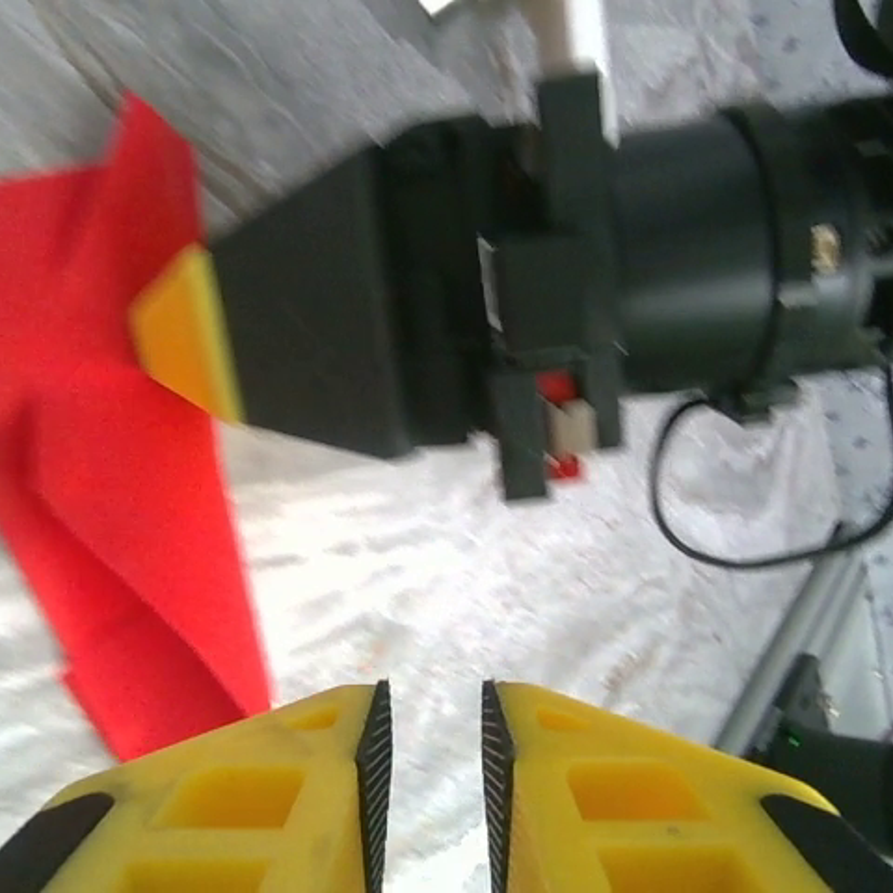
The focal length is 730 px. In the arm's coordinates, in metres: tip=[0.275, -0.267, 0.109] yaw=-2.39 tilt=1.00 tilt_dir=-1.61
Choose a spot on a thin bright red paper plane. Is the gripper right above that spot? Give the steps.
Thin bright red paper plane: pixel (4, 283)
Where the gripper would land: (105, 664)
Offset right in the picture ≈ -0.029 m
Offset up in the picture ≈ 0.078 m
Picture right, in the arm's axes = (cos(yaw), sin(yaw)) = (cos(-2.39), sin(-2.39)) = (-0.731, -0.683)
Picture up, in the arm's axes = (-sin(yaw), cos(yaw)) = (0.683, -0.731)
Move = offset right × picture right + offset up × picture up = -0.029 × (-0.731, -0.683) + 0.078 × (0.683, -0.731) = (0.074, -0.037) m
New position = tip + move = (0.275, -0.267) + (0.074, -0.037) = (0.349, -0.304) m
Distance to move = √(0.074² + (-0.037)²) = 0.083 m
Lined up (within 0.02 m)? 0.083 ≥ 0.02, so no
